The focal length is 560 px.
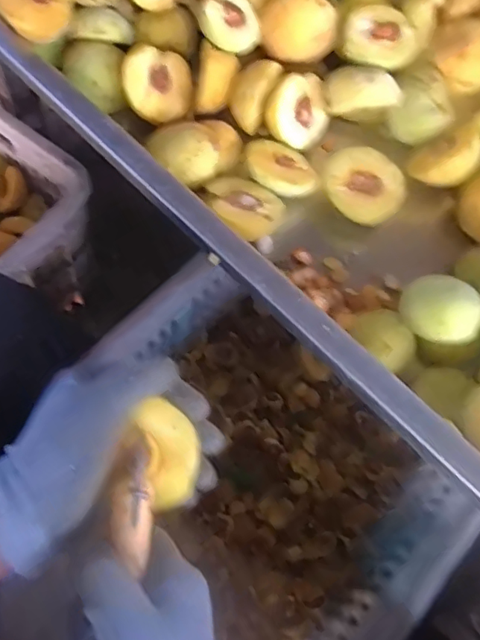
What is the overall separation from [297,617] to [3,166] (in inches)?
24.27

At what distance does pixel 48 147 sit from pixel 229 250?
1.110 ft

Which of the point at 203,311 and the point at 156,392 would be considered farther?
the point at 203,311

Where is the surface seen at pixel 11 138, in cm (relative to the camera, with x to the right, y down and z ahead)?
(-26.3, -20.9, 61.4)

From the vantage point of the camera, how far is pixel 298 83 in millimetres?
452

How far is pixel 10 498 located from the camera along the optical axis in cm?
28.3

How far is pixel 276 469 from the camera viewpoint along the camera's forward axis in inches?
26.15

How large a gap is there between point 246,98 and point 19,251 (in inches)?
11.53

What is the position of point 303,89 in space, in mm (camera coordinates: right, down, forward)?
(52, -190, 458)

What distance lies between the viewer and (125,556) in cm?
29.1

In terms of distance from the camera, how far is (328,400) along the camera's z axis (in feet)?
2.52

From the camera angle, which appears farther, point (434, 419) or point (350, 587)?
point (350, 587)

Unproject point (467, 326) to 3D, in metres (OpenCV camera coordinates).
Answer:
(0.149, 0.003, 0.391)

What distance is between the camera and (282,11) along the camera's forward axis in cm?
44.9

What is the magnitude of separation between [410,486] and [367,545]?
96mm

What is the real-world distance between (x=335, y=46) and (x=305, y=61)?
27 mm

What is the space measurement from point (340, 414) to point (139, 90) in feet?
1.60

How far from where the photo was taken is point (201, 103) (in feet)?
1.52

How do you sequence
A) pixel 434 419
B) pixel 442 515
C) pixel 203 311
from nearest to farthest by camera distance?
pixel 434 419
pixel 442 515
pixel 203 311

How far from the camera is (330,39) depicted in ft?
1.52

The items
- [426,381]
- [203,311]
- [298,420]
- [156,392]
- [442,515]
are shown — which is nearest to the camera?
[156,392]

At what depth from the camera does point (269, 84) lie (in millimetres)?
448

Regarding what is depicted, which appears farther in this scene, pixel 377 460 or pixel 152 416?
pixel 377 460
